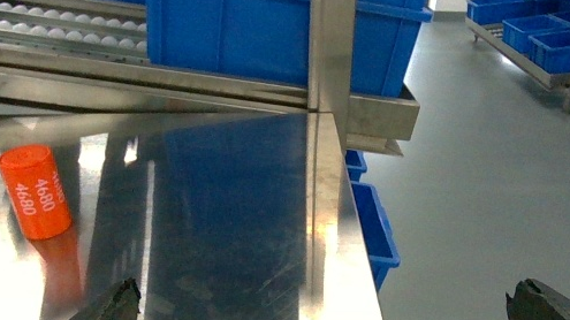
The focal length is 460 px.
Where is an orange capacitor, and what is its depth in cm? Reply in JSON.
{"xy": [29, 169], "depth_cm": 41.8}
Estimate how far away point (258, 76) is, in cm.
81.5
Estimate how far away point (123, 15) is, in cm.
114.6
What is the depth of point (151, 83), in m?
0.778
